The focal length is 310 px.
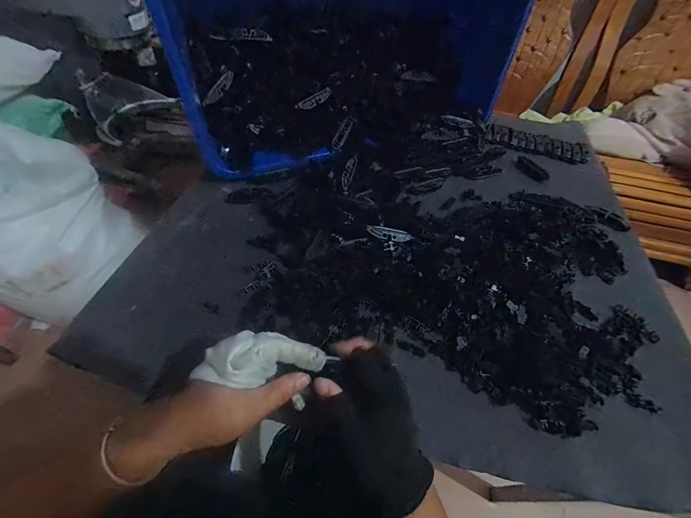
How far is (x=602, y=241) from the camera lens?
1.660 feet

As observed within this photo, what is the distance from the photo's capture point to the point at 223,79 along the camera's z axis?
1.853 ft

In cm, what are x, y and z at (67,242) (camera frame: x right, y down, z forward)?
(-67.6, -3.9, 75.2)

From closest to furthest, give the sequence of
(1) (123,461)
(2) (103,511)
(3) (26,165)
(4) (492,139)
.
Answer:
(1) (123,461) → (2) (103,511) → (4) (492,139) → (3) (26,165)

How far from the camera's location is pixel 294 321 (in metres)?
0.406

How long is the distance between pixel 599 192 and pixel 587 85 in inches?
39.71

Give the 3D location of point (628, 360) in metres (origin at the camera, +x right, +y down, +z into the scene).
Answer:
(0.354, 0.128, 0.386)

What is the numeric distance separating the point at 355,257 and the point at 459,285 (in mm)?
147

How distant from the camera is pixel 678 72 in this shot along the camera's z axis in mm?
1163

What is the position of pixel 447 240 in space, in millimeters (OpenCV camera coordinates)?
(160, -29, 482)

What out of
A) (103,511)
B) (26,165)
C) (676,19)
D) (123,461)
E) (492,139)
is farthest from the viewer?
(676,19)

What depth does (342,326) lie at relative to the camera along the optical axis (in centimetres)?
39.7

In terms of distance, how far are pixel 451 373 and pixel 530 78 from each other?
1.440m

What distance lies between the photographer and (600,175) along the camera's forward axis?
2.083 ft

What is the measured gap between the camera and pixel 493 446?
332 millimetres

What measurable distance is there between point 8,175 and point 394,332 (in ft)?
3.335

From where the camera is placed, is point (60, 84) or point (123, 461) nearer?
point (123, 461)

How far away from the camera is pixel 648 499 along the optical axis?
0.317 metres

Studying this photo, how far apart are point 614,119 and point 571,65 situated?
0.918 feet

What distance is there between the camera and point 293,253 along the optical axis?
0.477 m

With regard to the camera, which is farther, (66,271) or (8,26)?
(8,26)

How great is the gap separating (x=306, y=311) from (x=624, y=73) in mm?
1590

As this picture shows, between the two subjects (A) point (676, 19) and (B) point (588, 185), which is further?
(A) point (676, 19)
